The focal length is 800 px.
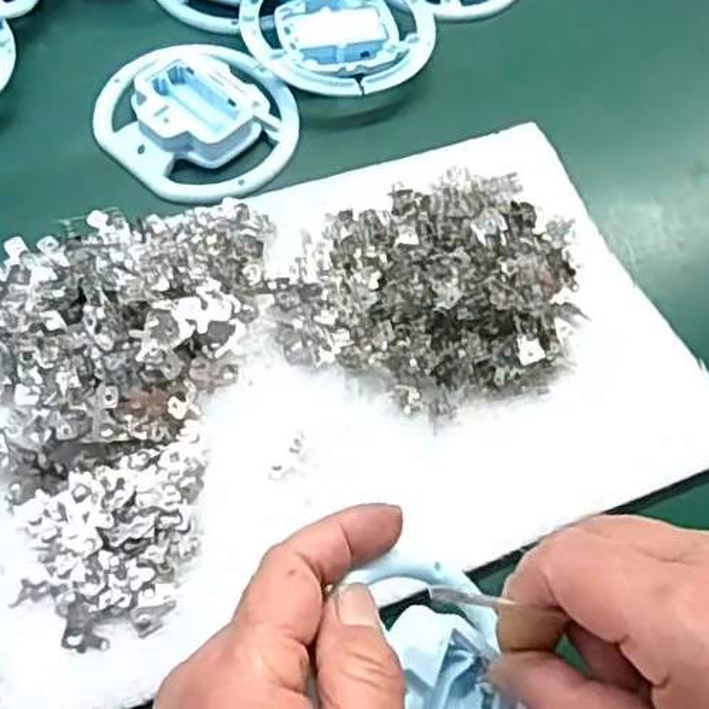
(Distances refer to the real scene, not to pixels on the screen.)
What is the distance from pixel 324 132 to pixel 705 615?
11.37 inches

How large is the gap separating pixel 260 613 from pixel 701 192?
33.1 cm

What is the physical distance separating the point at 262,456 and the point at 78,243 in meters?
0.124

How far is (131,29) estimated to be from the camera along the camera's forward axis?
0.431 meters

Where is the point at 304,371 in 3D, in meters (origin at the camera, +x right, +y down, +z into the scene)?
(-0.022, 0.007, 0.343)

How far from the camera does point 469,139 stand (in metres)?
0.416

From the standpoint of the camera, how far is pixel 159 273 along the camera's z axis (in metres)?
0.319

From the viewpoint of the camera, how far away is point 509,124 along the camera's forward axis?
43.5 cm

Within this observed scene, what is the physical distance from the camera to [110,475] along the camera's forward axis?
1.000ft

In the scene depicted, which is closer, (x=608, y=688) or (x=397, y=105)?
(x=608, y=688)

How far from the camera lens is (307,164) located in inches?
15.78

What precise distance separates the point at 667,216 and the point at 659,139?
2.28 inches

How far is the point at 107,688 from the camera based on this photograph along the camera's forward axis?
283 millimetres

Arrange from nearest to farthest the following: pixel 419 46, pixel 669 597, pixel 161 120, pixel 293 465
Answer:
pixel 669 597 < pixel 293 465 < pixel 161 120 < pixel 419 46

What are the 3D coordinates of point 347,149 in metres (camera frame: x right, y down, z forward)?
(-0.004, -0.107, 0.412)

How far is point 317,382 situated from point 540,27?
281 mm

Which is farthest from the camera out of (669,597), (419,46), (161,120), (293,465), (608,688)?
(419,46)

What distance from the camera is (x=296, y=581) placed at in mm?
240

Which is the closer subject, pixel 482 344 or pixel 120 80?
pixel 482 344

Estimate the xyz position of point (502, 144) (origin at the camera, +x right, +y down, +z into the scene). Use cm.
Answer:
(7.6, -11.0, 41.6)

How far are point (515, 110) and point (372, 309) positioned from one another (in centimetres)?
16.6

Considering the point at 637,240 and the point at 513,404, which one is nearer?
the point at 513,404

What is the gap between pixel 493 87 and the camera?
1.463 ft
